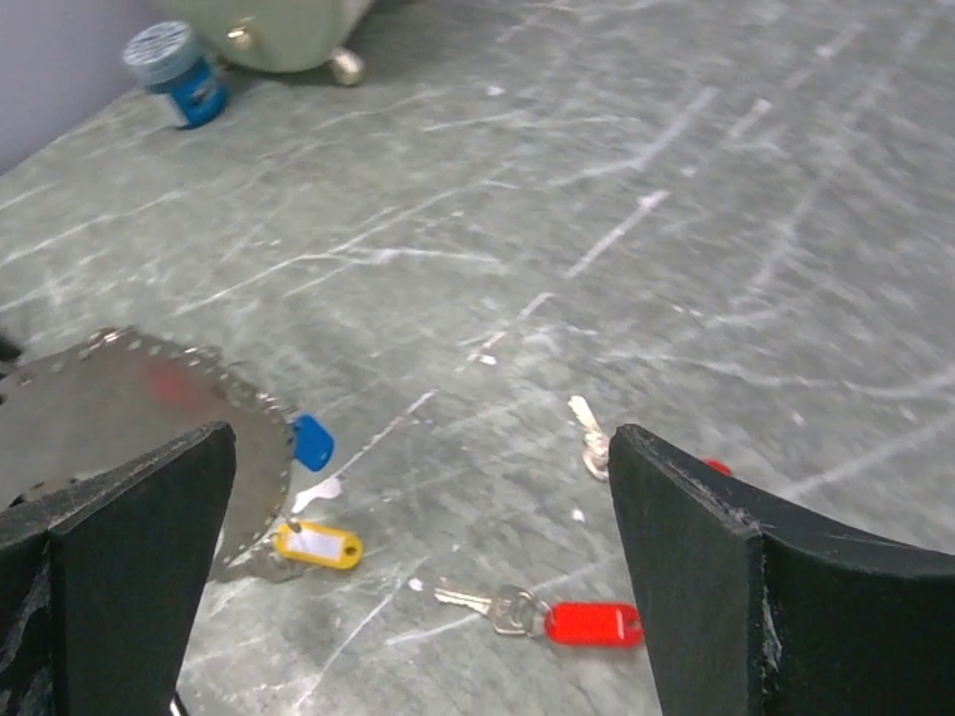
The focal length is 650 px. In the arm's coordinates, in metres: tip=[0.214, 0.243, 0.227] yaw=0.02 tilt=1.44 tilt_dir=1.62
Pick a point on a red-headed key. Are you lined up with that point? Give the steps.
Red-headed key: at (581, 622)
Going straight down, the gripper lands at: (530, 616)
Gap right in the image ≈ 0.025 m
Gap up in the image ≈ -0.005 m
Image right, in the arm's axes = (cos(yaw), sin(yaw)) = (cos(0.02), sin(0.02)) = (1.000, 0.020)
Image up, in the arm's axes = (-sin(yaw), cos(yaw)) = (-0.020, 1.000)
Move = gap right × image right + gap up × image up = 0.025 × (1.000, 0.020) + (-0.005) × (-0.020, 1.000) = (0.025, -0.005) m
Goal = tip + move = (0.214, 0.243) + (0.025, -0.005) = (0.239, 0.238) m
Distance to move = √(0.025² + (-0.005)²) = 0.025 m
Lined up (within 0.02 m)? 0.025 ≥ 0.02, so no
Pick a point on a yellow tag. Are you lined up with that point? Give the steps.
Yellow tag: at (321, 545)
Going straight down, the gripper lands at: (530, 616)
Gap right in the image ≈ -0.113 m
Gap up in the image ≈ 0.040 m
Image right, in the arm's axes = (cos(yaw), sin(yaw)) = (cos(0.02), sin(0.02)) = (1.000, 0.020)
Image up, in the arm's axes = (-sin(yaw), cos(yaw)) = (-0.020, 1.000)
Move = gap right × image right + gap up × image up = -0.113 × (1.000, 0.020) + 0.040 × (-0.020, 1.000) = (-0.114, 0.038) m
Goal = tip + move = (0.214, 0.243) + (-0.114, 0.038) = (0.100, 0.281) m
Distance to move = √((-0.114)² + 0.038²) = 0.120 m
Lined up (within 0.02 m)? 0.120 ≥ 0.02, so no
